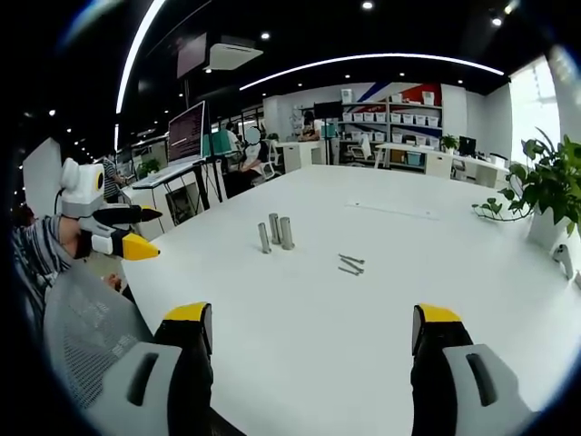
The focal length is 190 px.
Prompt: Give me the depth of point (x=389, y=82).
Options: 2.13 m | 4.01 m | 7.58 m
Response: 4.01 m

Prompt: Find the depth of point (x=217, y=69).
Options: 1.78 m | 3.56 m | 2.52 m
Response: 2.52 m

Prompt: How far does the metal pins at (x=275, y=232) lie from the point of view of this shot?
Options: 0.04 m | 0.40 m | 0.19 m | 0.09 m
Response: 0.40 m

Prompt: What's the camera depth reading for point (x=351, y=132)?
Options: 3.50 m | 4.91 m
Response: 4.91 m

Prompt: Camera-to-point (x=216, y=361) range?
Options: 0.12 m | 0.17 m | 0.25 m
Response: 0.17 m

